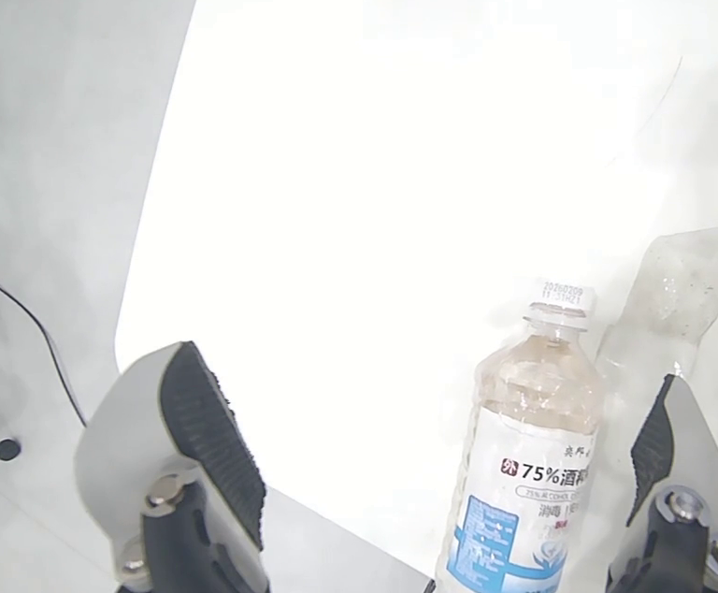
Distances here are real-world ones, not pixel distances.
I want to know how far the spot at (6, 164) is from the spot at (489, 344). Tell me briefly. It comes to 148.9 centimetres.
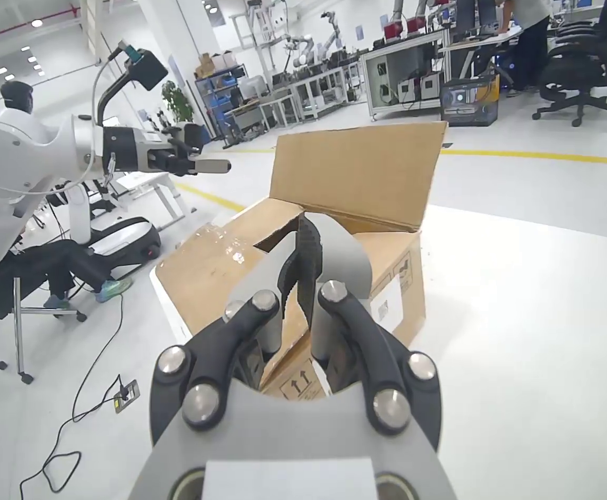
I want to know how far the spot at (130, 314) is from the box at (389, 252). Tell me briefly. It comes to 190.8 centimetres.
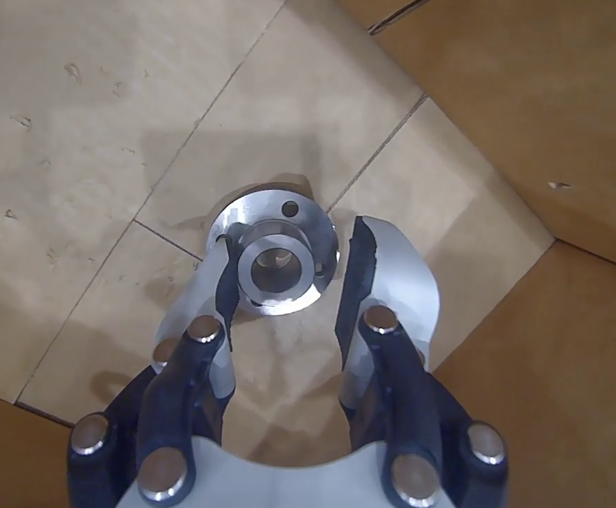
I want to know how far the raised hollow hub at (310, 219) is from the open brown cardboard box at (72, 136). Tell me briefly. It comes to 9.1 centimetres.
